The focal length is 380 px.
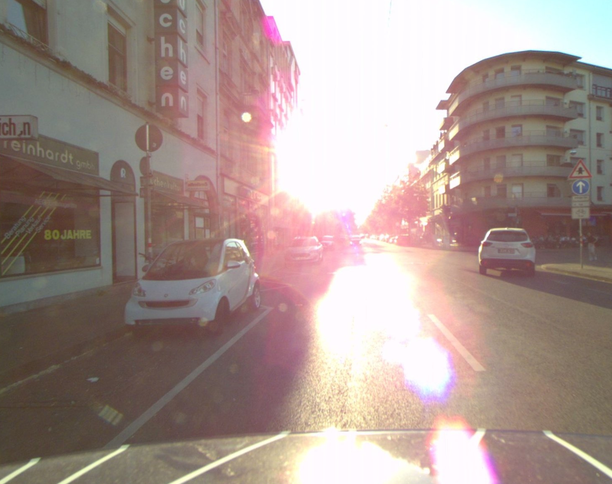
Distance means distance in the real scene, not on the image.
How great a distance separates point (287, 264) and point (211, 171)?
5695mm

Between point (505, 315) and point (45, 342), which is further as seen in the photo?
point (505, 315)

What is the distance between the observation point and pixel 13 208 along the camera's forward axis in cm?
793

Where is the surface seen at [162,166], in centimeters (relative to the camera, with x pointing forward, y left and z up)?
(1334, 464, 249)

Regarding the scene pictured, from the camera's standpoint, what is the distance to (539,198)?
32143 millimetres

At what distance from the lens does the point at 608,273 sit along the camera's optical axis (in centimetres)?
1257

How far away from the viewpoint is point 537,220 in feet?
111

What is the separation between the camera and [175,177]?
14191mm

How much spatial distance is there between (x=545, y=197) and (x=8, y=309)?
37.0 m

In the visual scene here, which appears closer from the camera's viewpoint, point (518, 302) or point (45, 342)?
point (45, 342)

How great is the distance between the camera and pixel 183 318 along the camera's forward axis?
6000 mm

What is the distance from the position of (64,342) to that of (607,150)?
4734 centimetres

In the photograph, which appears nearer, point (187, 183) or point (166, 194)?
point (166, 194)

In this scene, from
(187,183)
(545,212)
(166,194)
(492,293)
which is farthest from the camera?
(545,212)

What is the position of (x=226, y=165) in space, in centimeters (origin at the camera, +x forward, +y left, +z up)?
(1973, 381, 385)

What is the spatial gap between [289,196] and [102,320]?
2912cm

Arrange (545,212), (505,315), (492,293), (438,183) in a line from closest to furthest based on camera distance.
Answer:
(505,315)
(492,293)
(545,212)
(438,183)

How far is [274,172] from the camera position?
3041 centimetres

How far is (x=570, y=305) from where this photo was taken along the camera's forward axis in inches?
306

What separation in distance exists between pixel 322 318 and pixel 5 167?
6288 mm

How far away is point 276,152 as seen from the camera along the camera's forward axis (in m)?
30.6

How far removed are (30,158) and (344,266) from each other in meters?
12.9

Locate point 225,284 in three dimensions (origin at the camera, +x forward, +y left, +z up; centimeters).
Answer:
(664, 130, -72)
